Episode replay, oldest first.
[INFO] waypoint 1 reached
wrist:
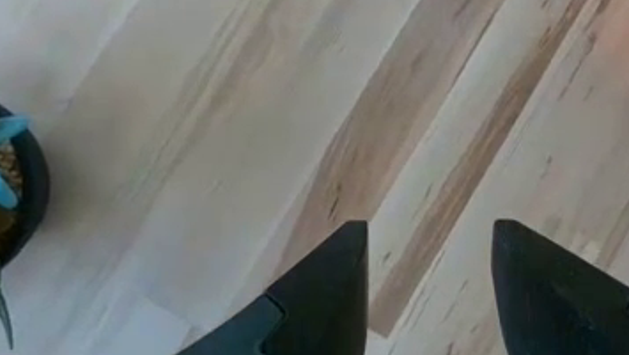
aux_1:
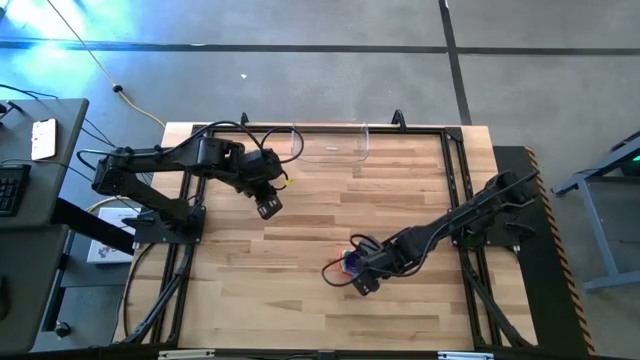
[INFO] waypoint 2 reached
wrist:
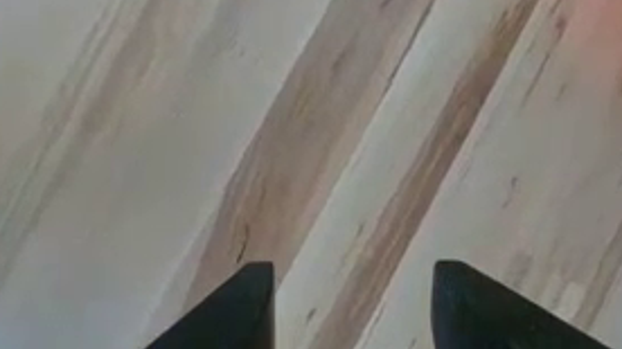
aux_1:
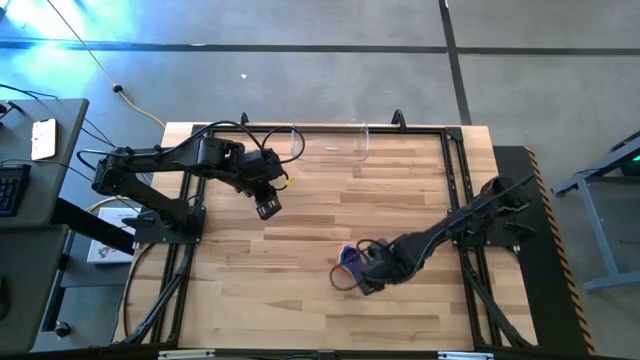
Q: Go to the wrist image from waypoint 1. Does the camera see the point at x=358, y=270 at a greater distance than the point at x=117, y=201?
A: no
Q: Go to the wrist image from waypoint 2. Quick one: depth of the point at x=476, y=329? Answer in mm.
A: about 86 millimetres
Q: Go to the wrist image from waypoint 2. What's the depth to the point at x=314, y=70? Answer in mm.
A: about 343 millimetres
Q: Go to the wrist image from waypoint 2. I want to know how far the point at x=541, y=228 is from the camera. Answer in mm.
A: about 354 millimetres
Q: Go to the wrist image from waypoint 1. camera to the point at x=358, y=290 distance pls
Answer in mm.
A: about 87 millimetres
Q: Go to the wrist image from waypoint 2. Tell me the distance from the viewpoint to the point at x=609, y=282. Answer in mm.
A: about 358 millimetres
